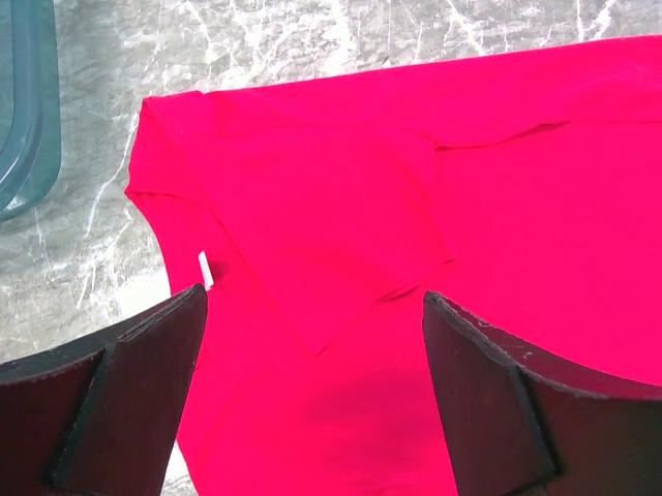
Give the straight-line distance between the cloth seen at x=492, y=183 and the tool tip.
Looks like 263 millimetres.
